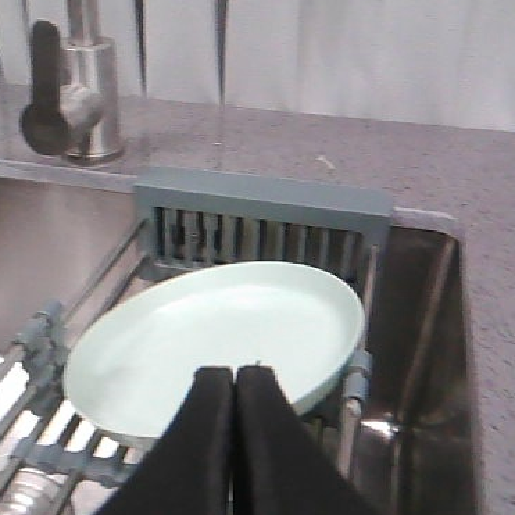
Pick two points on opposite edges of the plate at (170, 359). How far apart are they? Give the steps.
Actual span ≈ 18.0 cm
Endpoints: (64, 384), (363, 315)
Span in pixels = √((363 - 64)² + (384 - 315)²) = 307 px
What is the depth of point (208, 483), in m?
0.080
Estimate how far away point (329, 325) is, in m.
0.431
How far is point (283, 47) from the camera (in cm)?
63.8
